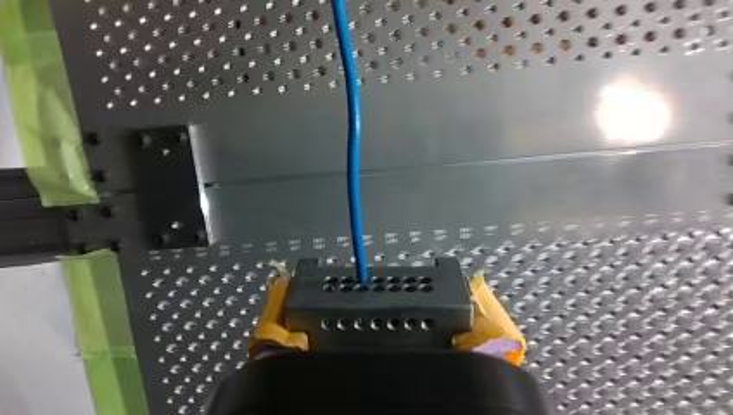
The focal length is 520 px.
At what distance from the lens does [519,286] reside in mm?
423

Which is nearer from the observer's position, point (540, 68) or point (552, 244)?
point (540, 68)

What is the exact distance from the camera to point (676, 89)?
379mm

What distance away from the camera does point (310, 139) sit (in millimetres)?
407

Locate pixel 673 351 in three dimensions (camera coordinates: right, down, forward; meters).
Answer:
(0.246, 0.105, 0.422)

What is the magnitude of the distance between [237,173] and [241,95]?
61mm

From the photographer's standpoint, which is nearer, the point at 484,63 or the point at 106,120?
the point at 484,63

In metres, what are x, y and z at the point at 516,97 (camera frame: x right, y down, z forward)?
(0.110, -0.093, 0.389)

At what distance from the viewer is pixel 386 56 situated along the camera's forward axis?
389 mm

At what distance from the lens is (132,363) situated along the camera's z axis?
0.462 metres

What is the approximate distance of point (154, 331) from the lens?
45.3 cm

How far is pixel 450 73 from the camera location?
15.29 inches

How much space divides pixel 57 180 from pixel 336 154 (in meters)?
0.229

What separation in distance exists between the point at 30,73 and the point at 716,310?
0.573m

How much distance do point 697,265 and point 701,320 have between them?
4.8 cm

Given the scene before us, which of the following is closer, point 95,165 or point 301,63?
point 301,63

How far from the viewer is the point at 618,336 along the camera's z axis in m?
0.423

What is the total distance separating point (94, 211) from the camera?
0.434 m

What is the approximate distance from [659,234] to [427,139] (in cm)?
19.3

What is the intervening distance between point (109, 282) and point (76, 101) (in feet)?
0.497

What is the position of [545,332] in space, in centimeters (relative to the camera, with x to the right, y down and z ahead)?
(14.5, 9.1, 42.8)
